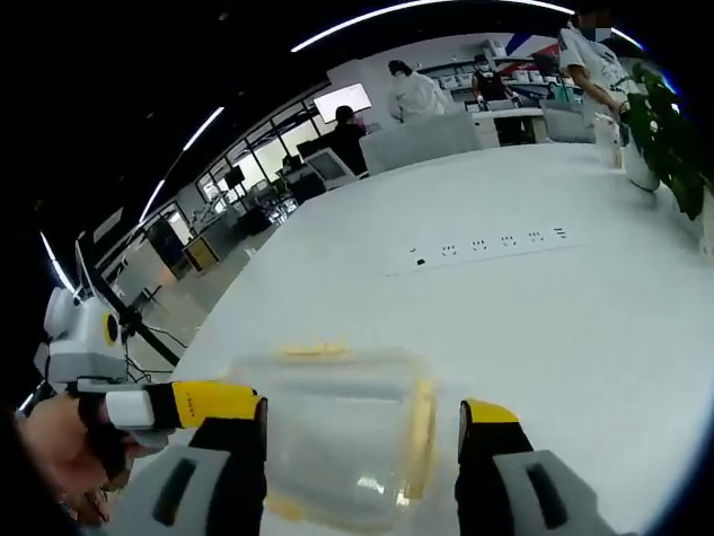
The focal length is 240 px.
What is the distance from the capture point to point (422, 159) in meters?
0.780

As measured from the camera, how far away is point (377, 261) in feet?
1.187

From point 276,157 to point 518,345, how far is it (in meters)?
5.974

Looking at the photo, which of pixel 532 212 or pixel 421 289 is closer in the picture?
pixel 421 289

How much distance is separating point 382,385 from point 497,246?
225mm

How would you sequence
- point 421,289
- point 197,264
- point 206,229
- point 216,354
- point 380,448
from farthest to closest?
point 197,264 > point 206,229 > point 216,354 > point 421,289 > point 380,448

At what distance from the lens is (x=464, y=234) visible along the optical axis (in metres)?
0.325

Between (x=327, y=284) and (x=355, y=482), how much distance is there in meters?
0.281

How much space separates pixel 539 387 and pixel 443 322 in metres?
0.116

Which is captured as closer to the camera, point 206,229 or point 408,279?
point 408,279

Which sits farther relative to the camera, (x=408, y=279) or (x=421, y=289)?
(x=408, y=279)

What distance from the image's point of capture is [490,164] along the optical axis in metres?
0.536

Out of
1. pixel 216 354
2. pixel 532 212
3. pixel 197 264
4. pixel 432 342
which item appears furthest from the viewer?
pixel 197 264

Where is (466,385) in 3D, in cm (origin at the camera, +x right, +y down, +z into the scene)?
(8.8, 9.3, 15.9)

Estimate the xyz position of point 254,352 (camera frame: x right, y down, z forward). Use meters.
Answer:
(-0.151, 0.121, 0.308)

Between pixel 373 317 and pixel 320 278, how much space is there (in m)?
0.153

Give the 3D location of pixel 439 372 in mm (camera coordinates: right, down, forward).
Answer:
(70, 89, 180)

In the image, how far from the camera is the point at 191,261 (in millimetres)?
4423

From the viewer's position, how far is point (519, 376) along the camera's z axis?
141mm

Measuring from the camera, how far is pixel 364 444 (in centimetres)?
15.2

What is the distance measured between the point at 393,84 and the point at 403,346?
2.284m

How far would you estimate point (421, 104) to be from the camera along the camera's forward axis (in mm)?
1592

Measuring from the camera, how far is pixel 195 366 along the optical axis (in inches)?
13.57
